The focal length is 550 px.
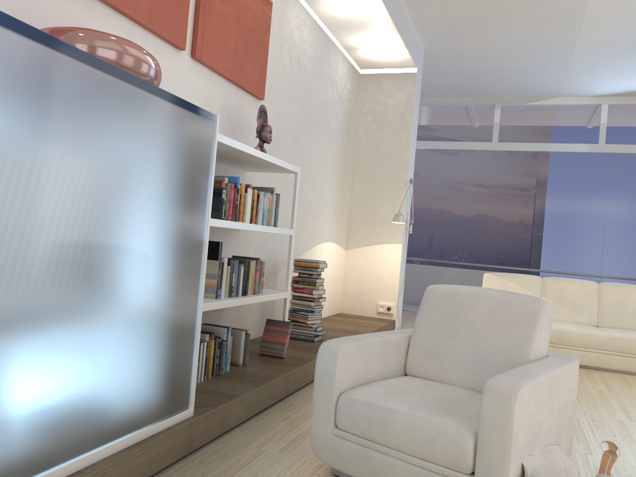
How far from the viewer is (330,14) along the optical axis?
5358mm

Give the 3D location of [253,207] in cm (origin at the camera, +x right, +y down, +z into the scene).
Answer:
(-42, -20, 360)

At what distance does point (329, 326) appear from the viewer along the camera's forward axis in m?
5.70

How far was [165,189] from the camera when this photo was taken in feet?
7.28

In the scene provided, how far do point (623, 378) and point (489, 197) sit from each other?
10.1 meters

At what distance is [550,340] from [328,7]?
3.93 metres

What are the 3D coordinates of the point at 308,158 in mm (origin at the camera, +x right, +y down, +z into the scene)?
(-90, -798, 5508)

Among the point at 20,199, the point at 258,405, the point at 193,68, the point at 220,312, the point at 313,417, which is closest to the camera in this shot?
the point at 20,199

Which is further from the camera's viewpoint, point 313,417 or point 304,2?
point 304,2

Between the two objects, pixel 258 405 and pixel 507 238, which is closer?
pixel 258 405

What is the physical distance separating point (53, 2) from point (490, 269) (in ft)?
45.1

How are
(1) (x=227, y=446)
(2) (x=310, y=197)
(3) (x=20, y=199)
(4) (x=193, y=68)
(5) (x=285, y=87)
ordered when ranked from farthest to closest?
(2) (x=310, y=197) > (5) (x=285, y=87) > (4) (x=193, y=68) > (1) (x=227, y=446) > (3) (x=20, y=199)

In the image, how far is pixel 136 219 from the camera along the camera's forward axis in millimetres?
2070

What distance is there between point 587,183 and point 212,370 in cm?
712

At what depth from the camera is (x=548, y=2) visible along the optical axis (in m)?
5.46

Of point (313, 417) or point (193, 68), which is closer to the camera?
point (313, 417)

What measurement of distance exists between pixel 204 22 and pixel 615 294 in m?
5.02

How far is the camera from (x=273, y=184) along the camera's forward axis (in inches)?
188

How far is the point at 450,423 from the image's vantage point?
2.09 m

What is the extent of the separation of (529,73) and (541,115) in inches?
77.9

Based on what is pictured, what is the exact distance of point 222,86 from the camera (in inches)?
152

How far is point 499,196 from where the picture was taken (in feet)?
48.6

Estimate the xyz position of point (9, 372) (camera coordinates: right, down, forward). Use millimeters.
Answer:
(-892, 389, 1593)
